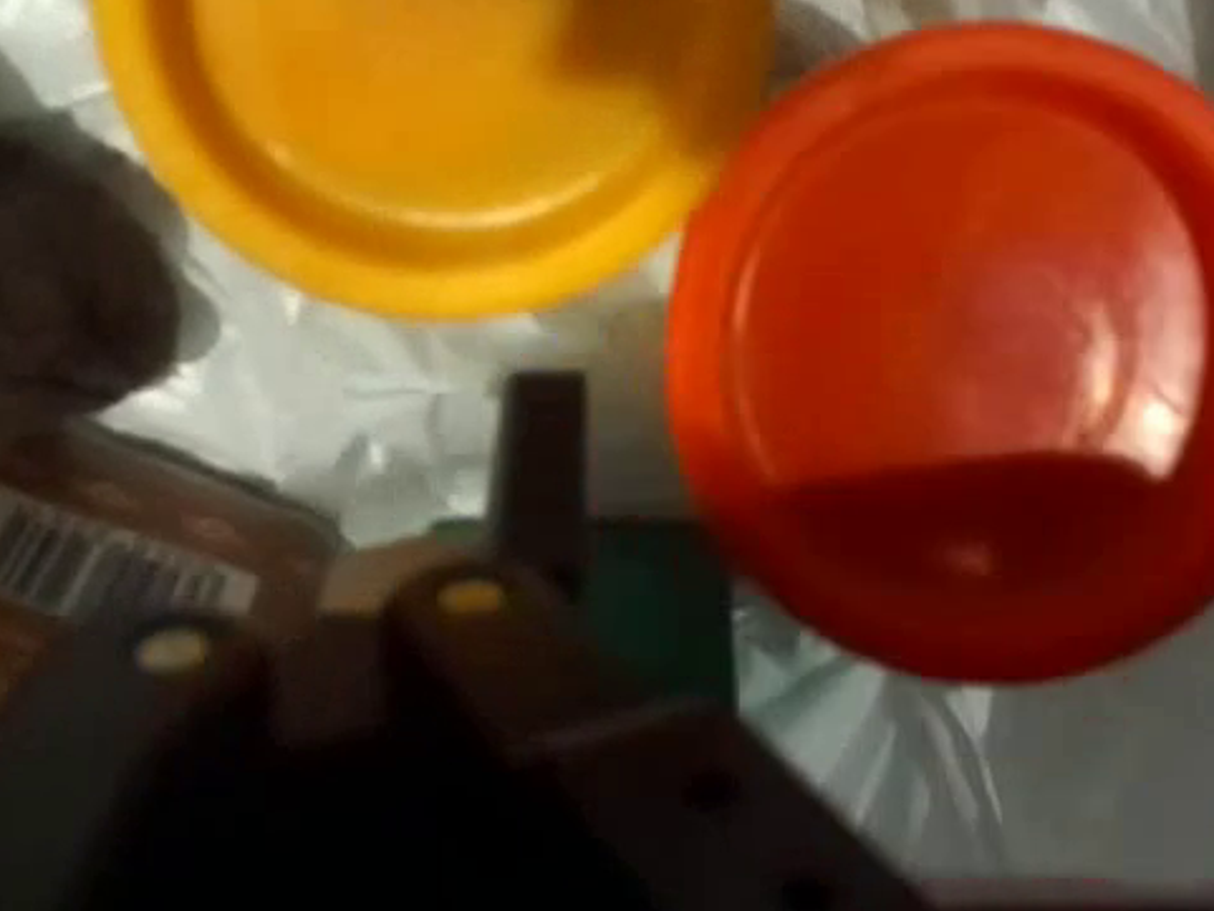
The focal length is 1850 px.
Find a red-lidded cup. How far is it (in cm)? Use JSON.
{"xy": [990, 314], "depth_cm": 14.7}
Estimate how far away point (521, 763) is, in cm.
9.8
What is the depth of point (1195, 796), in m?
0.207
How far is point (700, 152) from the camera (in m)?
0.140
